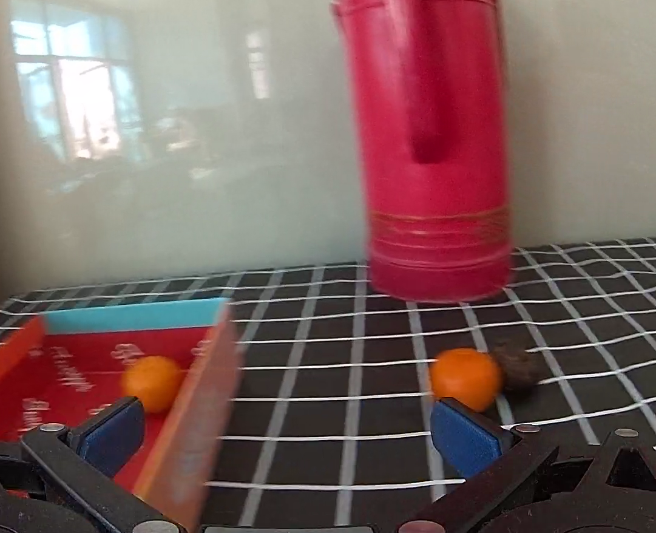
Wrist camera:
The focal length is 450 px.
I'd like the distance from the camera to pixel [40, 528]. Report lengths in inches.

2.0 in

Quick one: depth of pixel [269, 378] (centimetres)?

31.7 cm

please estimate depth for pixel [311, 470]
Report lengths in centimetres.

22.7 cm

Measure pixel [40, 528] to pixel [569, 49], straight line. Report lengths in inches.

23.7 in

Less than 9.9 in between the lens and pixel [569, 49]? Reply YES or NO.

NO

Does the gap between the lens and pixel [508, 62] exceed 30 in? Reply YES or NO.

NO

